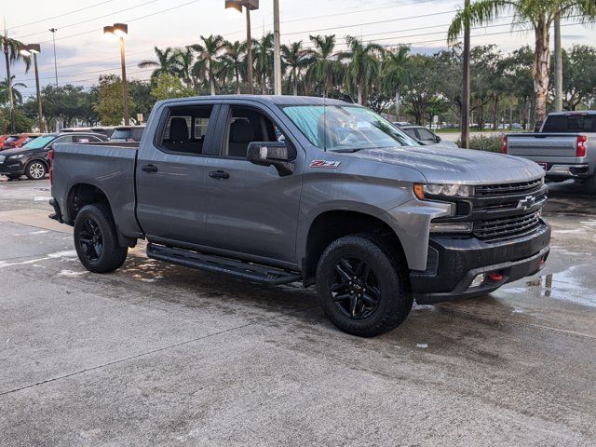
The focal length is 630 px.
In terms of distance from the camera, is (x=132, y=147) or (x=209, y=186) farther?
(x=132, y=147)

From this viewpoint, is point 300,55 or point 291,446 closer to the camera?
point 291,446

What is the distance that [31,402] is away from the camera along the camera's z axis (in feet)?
12.7

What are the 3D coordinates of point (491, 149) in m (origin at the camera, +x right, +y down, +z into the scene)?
(6.73, -2.58, 21.92)

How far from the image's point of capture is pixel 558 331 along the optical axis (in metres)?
5.11

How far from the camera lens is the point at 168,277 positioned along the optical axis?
718cm

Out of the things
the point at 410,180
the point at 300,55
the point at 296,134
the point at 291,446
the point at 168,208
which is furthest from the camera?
the point at 300,55

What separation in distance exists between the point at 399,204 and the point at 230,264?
193 centimetres

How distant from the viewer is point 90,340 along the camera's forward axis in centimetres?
500

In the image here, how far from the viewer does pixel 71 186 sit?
7434mm

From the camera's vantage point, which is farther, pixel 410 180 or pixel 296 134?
pixel 296 134

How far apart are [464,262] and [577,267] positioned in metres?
3.63

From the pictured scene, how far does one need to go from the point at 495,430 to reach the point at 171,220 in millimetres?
3864

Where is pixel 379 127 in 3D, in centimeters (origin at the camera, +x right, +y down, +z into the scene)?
(78, -93, 606)

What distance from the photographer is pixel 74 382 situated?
13.7 feet

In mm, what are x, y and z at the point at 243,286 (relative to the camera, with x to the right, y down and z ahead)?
(-586, 676, 6770)

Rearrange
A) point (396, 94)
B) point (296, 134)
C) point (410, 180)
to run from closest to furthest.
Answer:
point (410, 180)
point (296, 134)
point (396, 94)

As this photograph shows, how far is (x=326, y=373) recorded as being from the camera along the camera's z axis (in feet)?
14.0

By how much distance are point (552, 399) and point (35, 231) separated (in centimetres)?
921

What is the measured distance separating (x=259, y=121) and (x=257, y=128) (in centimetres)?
6

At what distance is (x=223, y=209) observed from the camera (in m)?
5.79

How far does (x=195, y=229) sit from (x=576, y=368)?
353cm

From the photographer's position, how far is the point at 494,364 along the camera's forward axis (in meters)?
4.42
